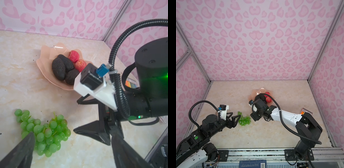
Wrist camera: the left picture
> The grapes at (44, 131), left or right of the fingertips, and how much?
2.6 in to the left
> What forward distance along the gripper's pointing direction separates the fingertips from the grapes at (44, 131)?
around 3.7 in
